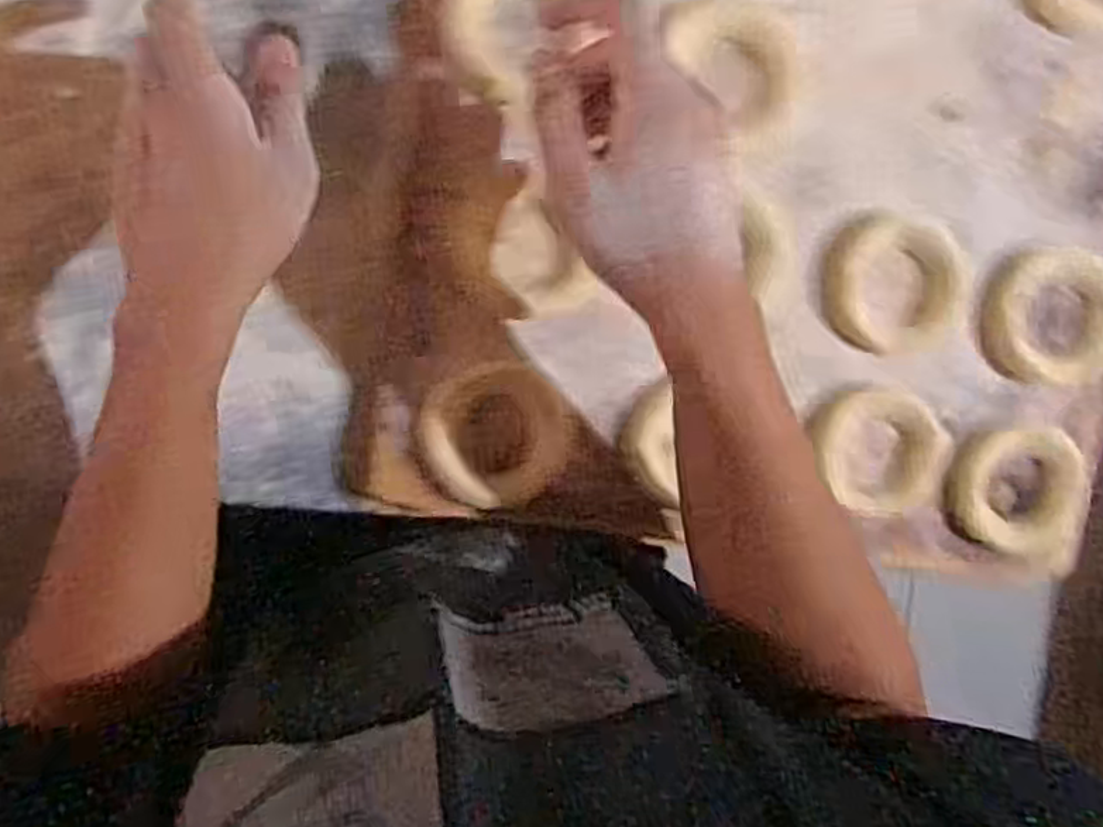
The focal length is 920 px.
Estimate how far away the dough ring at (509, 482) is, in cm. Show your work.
Endpoints: (415, 434), (571, 434)
Actual size ≈ 8.4 cm
Apparent size = 571 - 415 = 156 px
Depth = focal length × actual size / apparent size = 920 × 8.4 / 156 = 49.5 cm
